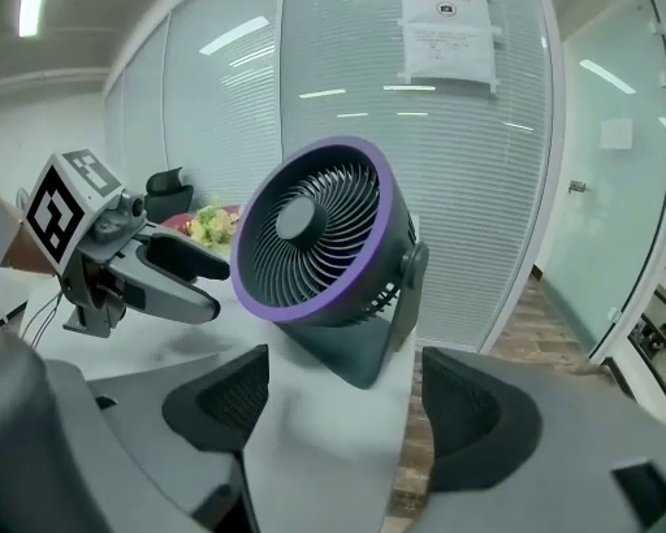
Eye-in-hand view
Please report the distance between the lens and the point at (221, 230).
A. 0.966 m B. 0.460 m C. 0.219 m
B
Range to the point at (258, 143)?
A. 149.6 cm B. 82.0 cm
B
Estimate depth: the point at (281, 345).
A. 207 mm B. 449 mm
A
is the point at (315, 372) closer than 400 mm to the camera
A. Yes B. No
A
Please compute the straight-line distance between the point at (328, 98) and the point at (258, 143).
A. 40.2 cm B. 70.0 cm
A
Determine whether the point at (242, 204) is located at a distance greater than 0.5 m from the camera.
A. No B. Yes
B
